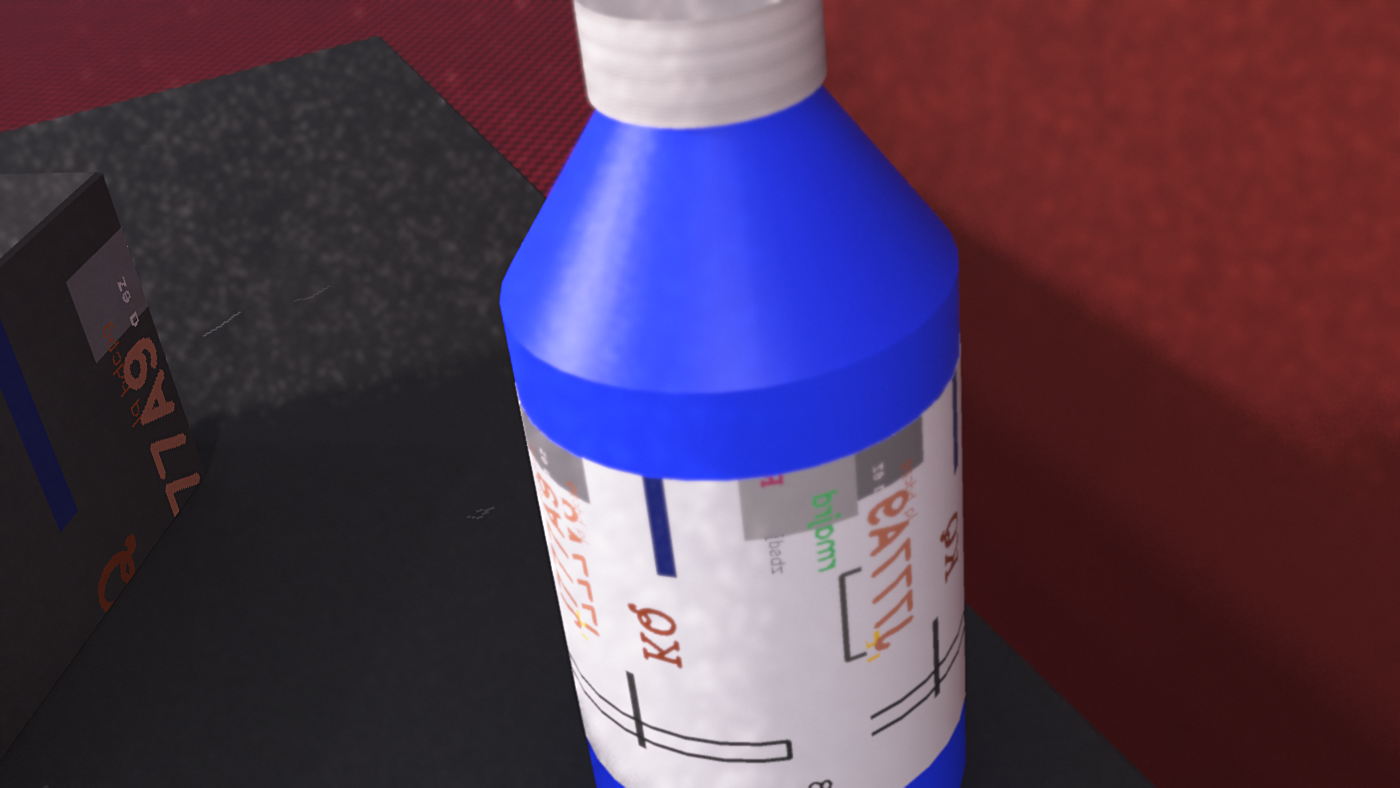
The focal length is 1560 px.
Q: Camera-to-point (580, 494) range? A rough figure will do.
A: roughly 20 centimeters
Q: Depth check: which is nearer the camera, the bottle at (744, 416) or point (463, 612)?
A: the bottle at (744, 416)
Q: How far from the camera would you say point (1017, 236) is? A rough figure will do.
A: roughly 56 centimeters
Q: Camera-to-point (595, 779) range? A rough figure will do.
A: roughly 25 centimeters
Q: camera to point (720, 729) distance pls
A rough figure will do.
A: roughly 21 centimeters
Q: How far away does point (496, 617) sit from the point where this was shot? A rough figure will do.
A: roughly 29 centimeters
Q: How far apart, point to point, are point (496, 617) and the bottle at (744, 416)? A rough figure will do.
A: roughly 12 centimeters
